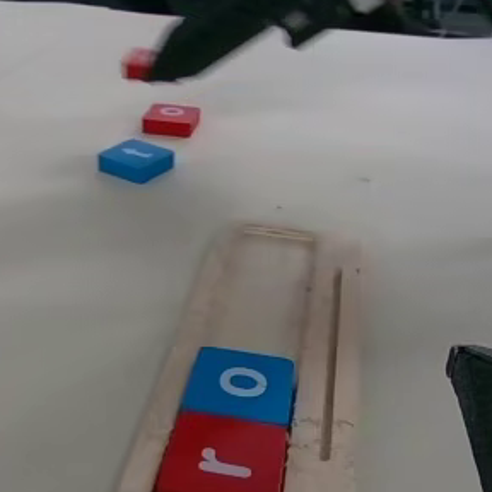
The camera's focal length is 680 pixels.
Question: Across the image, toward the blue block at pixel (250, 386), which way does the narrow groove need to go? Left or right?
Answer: left

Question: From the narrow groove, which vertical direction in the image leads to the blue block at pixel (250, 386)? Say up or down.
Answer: down

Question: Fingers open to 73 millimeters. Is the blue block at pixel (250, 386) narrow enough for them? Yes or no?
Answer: yes

